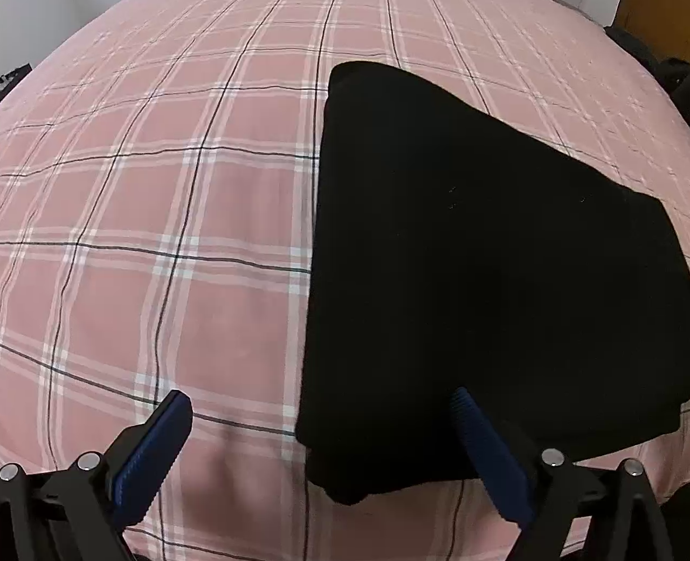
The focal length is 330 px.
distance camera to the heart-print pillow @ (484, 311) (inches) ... no heart-print pillow in view
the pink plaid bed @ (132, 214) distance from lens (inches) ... 7
